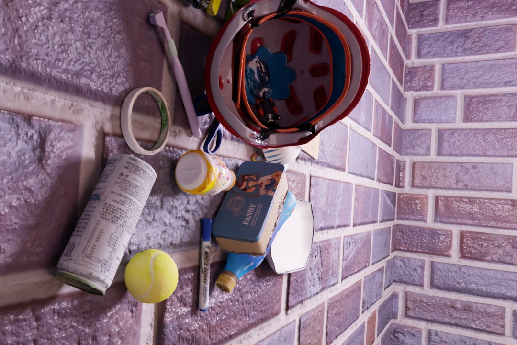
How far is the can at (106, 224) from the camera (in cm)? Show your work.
Edges: (139, 158), (76, 288)
True size ~ 15.6 cm
Size in the image = sqrt((139 - 76)**2 + (288 - 158)**2) = 144 px
Focal length ~ 440 px
Depth = focal length * true size / size in the image = 440 * 15.6 / 144 = 47.7 cm
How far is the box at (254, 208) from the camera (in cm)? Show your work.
Edges: (268, 162), (233, 253)
True size ~ 16.4 cm
Size in the image = sqrt((268 - 233)**2 + (253 - 162)**2) = 97 px
Depth = focal length * true size / size in the image = 440 * 16.4 / 97 = 74.4 cm
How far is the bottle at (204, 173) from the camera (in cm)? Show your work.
Edges: (174, 174), (234, 174)
True size ~ 8.8 cm
Size in the image = 234 - 174 = 60 px
Depth = focal length * true size / size in the image = 440 * 8.8 / 60 = 64.5 cm
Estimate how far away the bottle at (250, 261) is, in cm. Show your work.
Edges: (296, 202), (216, 285)
True size ~ 20.5 cm
Size in the image = sqrt((296 - 216)**2 + (285 - 202)**2) = 115 px
Depth = focal length * true size / size in the image = 440 * 20.5 / 115 = 78.4 cm
